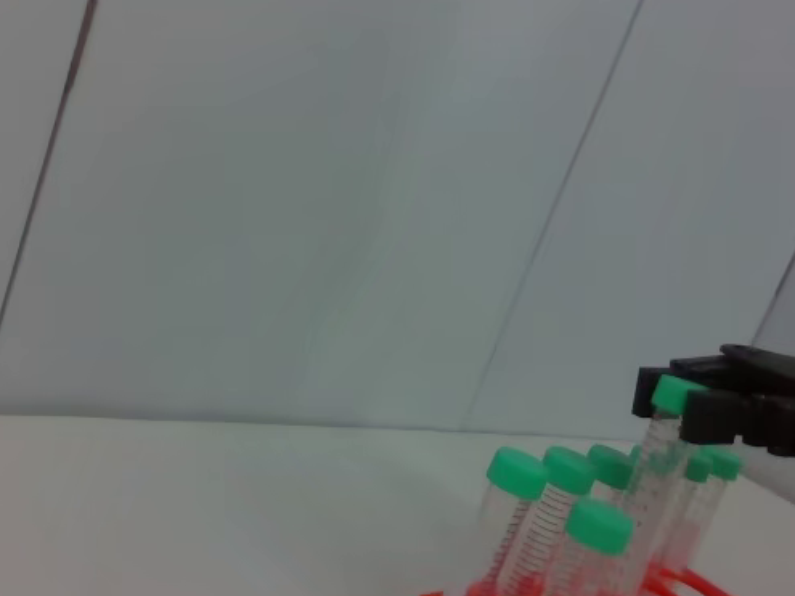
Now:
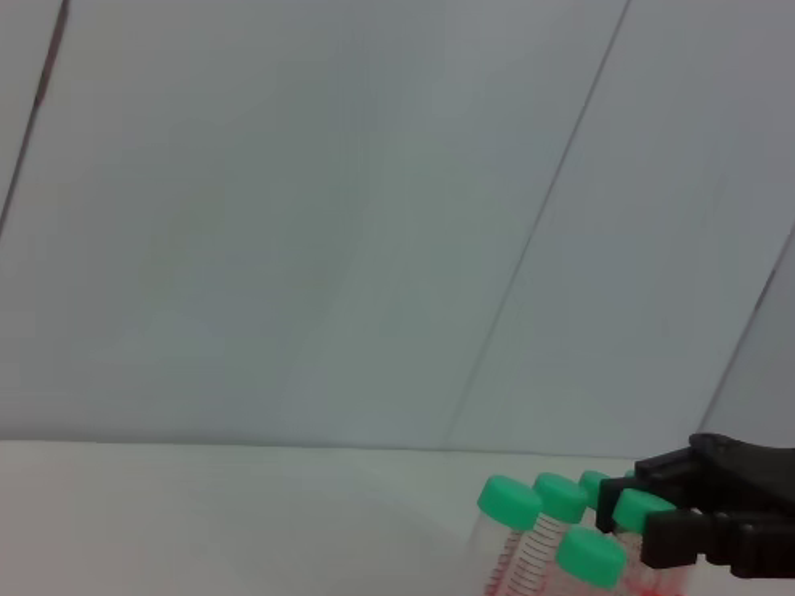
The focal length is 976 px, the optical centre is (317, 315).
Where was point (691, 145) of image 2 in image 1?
[708, 129]
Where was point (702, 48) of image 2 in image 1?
[720, 33]
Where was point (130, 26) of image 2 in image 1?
[156, 15]
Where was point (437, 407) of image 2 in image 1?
[454, 387]
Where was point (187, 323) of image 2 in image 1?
[209, 304]
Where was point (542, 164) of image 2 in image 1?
[558, 149]
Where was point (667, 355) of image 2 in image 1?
[683, 338]
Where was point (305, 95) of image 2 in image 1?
[325, 81]
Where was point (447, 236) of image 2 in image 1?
[464, 220]
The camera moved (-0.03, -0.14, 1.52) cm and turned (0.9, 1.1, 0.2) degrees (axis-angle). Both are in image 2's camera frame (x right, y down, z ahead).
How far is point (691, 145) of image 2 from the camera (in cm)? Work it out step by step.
Match in image 1: (708, 129)
Lens distortion: small
Corrected for the turn = (708, 129) rotated by (-0.9, -1.1, -0.2) degrees = (685, 145)
Shift in x = 685 - 691 = -6 px, too small to triangulate
Depth: about 81.1 cm
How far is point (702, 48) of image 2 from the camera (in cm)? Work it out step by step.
Match in image 1: (720, 33)
Lens distortion: small
Corrected for the turn = (720, 33) rotated by (-0.9, -1.1, -0.2) degrees = (696, 50)
Shift in x = 696 - 702 = -6 px, too small to triangulate
Depth: about 77.2 cm
